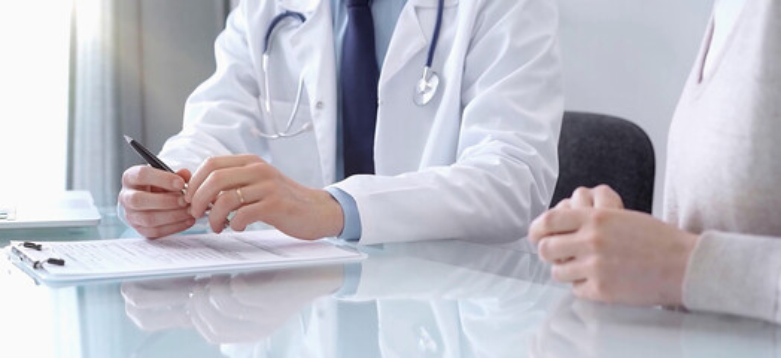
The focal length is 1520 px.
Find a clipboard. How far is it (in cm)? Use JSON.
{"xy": [170, 257], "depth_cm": 136.9}
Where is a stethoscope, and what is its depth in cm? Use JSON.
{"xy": [267, 84], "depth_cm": 199.8}
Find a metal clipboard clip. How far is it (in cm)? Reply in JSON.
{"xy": [35, 260], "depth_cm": 134.0}
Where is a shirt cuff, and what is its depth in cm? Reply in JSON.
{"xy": [348, 214], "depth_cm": 150.0}
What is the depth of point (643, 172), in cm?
194.2
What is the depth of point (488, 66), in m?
1.82
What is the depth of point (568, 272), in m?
1.19
